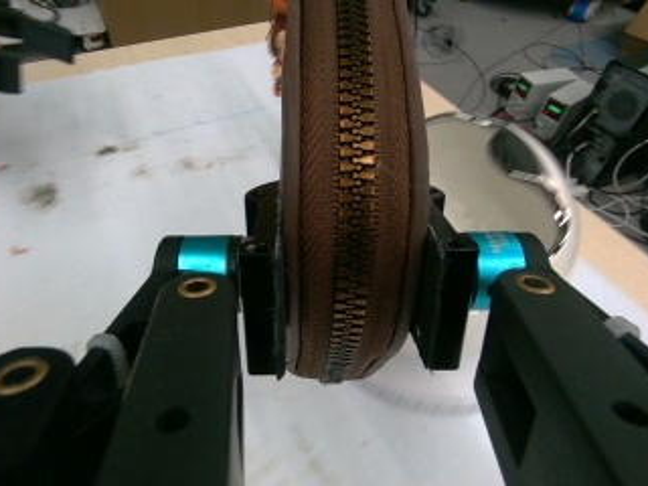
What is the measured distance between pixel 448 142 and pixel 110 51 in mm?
427

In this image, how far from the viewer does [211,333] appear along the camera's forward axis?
64mm

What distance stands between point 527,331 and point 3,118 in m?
0.476

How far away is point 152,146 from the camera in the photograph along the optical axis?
379mm

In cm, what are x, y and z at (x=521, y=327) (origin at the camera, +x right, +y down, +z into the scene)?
(3.0, 1.3, 6.8)

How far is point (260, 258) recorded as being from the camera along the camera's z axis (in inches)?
3.31

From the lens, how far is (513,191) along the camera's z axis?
0.218 m

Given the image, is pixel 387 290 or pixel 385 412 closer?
pixel 387 290

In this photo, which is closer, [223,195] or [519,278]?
[519,278]

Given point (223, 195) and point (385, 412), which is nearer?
point (385, 412)

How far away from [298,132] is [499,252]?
4.7cm

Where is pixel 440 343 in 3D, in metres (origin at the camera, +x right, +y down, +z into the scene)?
(0.024, 0.021, 0.093)

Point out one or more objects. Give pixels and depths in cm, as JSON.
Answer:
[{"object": "pouch", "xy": [353, 183], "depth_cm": 8.9}]

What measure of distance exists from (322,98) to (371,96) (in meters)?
0.010

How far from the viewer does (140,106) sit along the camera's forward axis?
419 mm

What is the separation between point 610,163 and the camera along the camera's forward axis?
4.348 ft

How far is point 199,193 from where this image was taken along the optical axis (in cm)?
34.2

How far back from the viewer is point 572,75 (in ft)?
4.702
